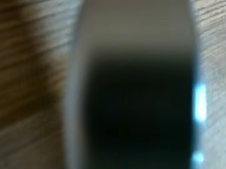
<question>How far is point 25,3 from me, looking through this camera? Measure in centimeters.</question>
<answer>9.1 centimeters</answer>
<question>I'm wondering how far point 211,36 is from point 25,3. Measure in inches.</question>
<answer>4.3 inches</answer>
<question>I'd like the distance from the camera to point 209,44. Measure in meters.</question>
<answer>0.166 meters</answer>
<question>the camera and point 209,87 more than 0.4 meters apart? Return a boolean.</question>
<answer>False</answer>
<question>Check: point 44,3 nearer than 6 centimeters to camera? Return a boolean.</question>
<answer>False</answer>
